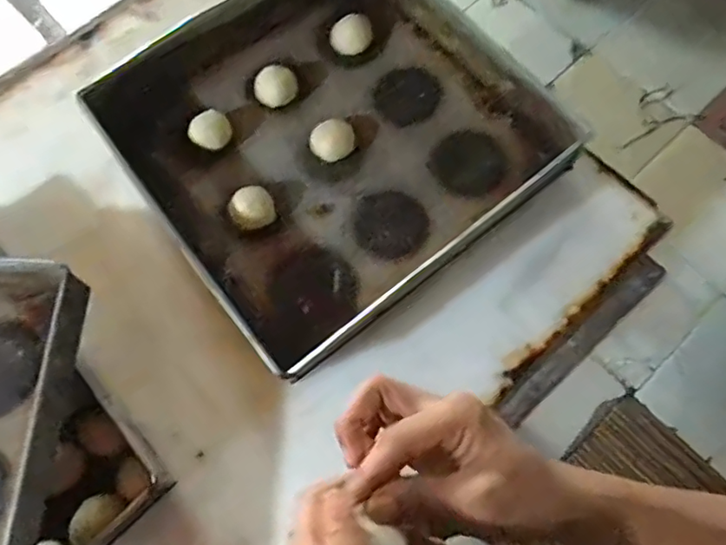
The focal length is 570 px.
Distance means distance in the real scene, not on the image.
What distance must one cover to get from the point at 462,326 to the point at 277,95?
0.36 metres

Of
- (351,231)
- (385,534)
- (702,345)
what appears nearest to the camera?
(385,534)

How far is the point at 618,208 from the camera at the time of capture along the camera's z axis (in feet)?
2.16

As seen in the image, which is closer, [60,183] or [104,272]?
[104,272]

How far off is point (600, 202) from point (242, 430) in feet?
1.55

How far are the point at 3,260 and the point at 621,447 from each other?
1.43 m

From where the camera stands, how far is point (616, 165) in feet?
6.60

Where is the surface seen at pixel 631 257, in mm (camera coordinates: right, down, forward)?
(303, -17, 646)

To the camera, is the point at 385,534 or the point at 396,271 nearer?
the point at 385,534

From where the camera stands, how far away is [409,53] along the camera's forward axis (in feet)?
2.31

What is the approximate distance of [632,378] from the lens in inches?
59.58

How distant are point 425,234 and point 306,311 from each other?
0.518ft

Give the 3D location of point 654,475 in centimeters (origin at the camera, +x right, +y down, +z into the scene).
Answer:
(73.1, 50.8, 143.1)

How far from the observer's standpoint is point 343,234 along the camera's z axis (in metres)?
0.65

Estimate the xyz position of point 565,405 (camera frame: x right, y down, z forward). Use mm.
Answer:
(525, 344, 1475)

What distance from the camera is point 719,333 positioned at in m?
1.52

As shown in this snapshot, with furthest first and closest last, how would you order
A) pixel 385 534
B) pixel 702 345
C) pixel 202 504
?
pixel 702 345 → pixel 202 504 → pixel 385 534

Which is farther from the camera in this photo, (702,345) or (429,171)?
(702,345)

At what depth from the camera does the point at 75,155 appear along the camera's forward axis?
703 mm

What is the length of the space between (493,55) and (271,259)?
34.0cm

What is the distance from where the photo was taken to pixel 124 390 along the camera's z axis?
58.5 cm

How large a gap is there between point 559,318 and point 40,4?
2.18 m

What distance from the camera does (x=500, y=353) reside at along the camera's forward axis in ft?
2.01
